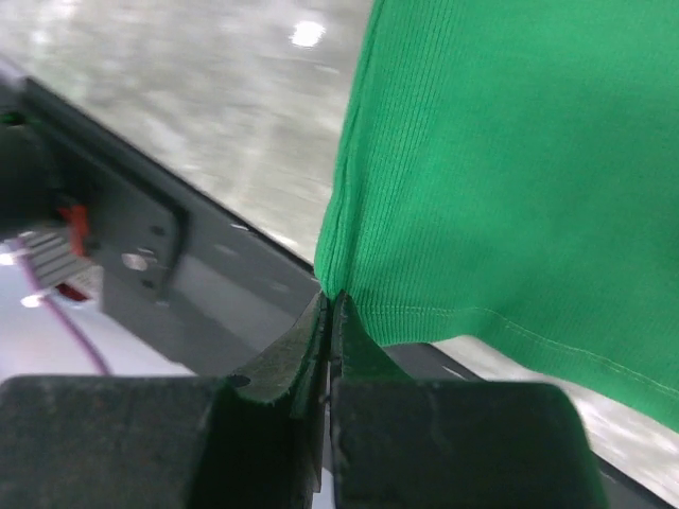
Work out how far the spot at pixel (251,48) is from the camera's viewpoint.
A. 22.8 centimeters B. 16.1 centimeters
B
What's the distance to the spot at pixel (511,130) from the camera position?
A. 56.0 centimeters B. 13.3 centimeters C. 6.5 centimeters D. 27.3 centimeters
B
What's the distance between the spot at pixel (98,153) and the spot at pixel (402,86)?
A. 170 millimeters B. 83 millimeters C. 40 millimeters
A
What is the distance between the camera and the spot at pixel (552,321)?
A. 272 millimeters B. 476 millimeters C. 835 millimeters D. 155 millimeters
D
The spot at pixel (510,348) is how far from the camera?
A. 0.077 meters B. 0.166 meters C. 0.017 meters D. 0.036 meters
B
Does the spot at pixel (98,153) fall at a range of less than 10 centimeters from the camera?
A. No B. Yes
A
